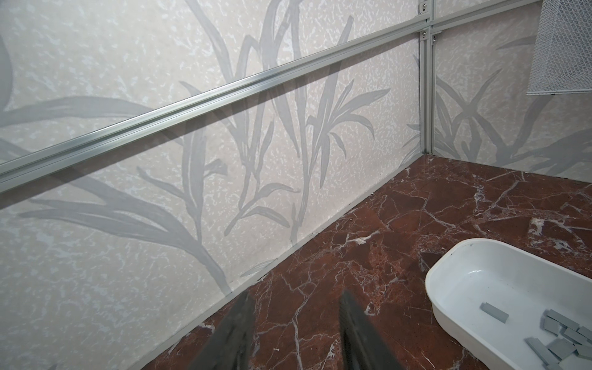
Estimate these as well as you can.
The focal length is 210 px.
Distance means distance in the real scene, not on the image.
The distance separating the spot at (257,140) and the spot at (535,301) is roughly 537 mm.
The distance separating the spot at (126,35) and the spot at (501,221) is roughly 765 mm.
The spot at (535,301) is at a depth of 311 mm.
